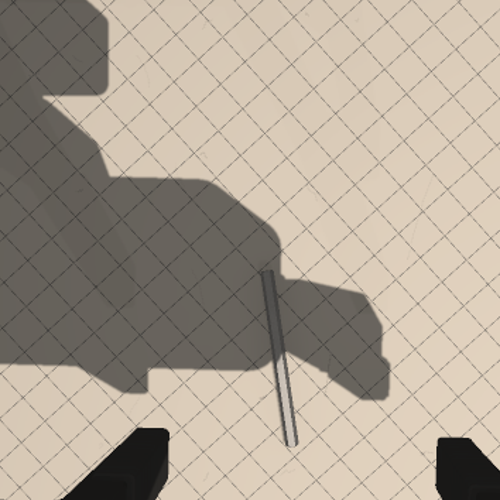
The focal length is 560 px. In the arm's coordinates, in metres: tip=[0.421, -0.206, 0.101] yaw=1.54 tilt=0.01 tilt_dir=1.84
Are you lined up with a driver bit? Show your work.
Driver bit: pixel (280, 358)
Spot straight below the gripper: (303, 408)
Gap right in the image ≈ -0.010 m
Gap up in the image ≈ 0.020 m
Image right, in the arm's axes = (cos(yaw), sin(yaw)) = (cos(1.54), sin(1.54)) = (0.031, 1.000)
Image up, in the arm's axes = (-sin(yaw), cos(yaw)) = (-1.000, 0.031)
Move = gap right × image right + gap up × image up = -0.010 × (0.031, 1.000) + 0.020 × (-1.000, 0.031) = (-0.020, -0.009) m
Target = tip + move = (0.421, -0.206) + (-0.020, -0.009) = (0.401, -0.215) m
Length of the move = √((-0.020)² + (-0.009)²) = 0.022 m
Lined up (within 0.02 m)? 0.022 ≥ 0.02, so no
